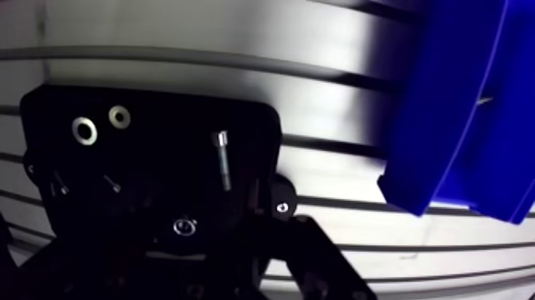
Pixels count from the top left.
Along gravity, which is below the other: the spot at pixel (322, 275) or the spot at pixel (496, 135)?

It's the spot at pixel (496, 135).

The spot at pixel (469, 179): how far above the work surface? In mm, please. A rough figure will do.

It's 18 millimeters up.

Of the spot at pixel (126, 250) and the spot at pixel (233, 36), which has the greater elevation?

The spot at pixel (126, 250) is higher.

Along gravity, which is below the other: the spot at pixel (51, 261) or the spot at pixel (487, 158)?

It's the spot at pixel (487, 158).

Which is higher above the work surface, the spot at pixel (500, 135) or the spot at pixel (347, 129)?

The spot at pixel (500, 135) is higher.

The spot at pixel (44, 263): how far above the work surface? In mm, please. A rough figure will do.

It's 135 millimeters up.

